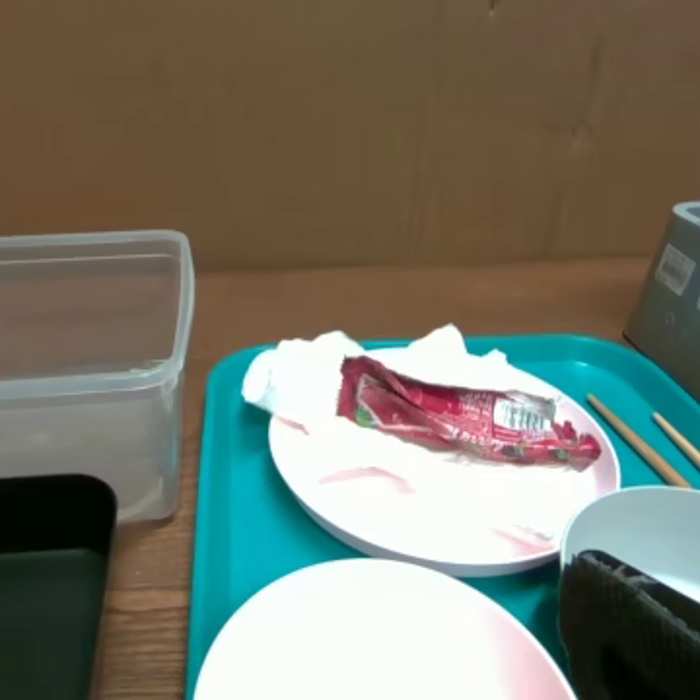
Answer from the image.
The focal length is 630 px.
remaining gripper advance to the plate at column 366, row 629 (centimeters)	9
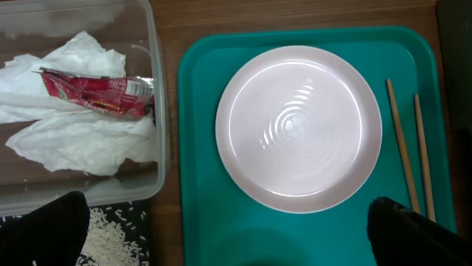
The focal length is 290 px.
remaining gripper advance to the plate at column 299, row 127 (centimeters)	23
